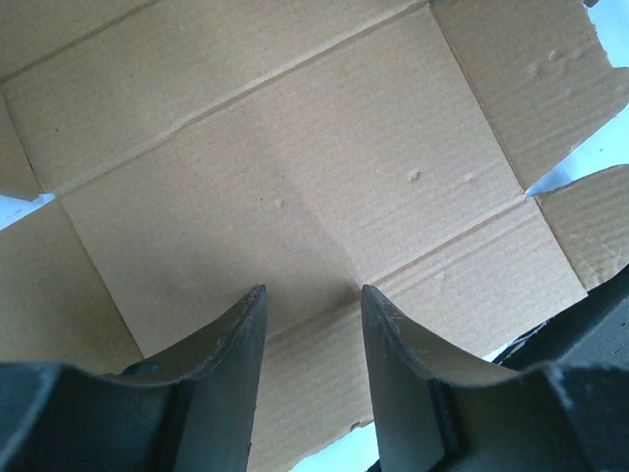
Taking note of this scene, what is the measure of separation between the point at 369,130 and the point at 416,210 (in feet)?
0.12

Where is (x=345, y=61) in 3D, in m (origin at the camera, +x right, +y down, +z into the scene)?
(0.012, -0.076, 0.154)

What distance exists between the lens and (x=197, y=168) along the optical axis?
150mm

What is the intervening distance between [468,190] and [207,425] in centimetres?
13.1

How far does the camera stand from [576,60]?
6.06 inches

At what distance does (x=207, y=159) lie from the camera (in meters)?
0.15

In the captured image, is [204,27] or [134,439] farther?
[204,27]

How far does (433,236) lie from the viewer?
6.10 inches

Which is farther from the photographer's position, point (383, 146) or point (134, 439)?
point (383, 146)

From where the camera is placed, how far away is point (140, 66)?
0.15 metres

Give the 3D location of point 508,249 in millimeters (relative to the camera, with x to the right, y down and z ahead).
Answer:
(80, 0, 158)

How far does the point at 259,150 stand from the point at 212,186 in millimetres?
23

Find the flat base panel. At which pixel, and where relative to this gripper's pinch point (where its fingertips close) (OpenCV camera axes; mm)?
(296, 167), offset (-6, -50, 2)

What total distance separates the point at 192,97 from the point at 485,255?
0.441 feet

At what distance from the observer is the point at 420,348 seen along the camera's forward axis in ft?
0.29

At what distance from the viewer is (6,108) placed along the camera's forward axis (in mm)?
146

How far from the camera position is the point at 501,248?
15.8cm
